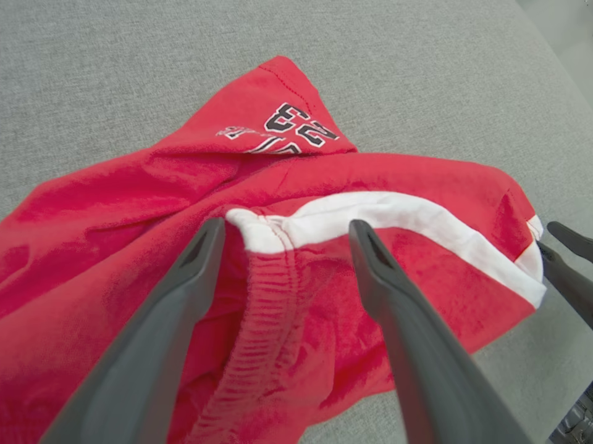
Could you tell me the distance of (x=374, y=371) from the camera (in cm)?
16.1

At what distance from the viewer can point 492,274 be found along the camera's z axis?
181 mm

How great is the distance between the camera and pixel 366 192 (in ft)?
0.480

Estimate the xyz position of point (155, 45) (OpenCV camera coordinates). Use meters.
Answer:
(-0.091, -0.114, 0.183)

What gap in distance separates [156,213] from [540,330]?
0.290 meters

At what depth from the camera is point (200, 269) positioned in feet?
0.255

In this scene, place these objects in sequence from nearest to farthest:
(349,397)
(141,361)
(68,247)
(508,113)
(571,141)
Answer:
1. (141,361)
2. (68,247)
3. (349,397)
4. (508,113)
5. (571,141)

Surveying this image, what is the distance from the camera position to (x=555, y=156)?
309 mm

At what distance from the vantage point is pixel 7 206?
0.132 meters

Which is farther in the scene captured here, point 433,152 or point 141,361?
point 433,152

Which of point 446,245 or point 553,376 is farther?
point 553,376

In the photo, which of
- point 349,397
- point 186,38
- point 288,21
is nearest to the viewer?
point 349,397

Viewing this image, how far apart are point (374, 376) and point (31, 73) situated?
0.250 meters

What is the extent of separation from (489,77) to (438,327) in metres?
0.333

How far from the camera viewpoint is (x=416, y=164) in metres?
0.180

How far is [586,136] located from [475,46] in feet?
0.583

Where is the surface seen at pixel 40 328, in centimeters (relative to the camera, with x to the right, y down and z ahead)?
(-7.9, 3.3, 8.8)

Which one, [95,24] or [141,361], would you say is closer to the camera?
[141,361]

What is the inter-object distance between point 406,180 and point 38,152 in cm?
19.7

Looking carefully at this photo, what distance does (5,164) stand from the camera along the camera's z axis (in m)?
0.136

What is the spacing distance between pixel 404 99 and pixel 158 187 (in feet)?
0.680

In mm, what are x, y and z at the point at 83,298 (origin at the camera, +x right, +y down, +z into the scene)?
(-69, 25, 94)

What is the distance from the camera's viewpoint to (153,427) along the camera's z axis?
0.058 meters
